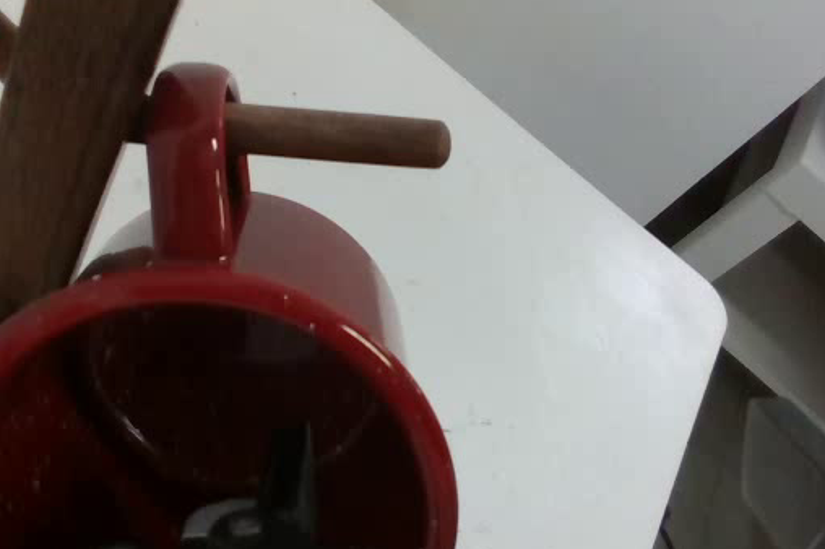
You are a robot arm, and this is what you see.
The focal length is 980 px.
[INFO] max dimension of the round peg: 0.043 metres
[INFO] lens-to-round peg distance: 0.186 metres
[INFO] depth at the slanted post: 0.189 metres
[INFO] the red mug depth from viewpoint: 0.255 metres
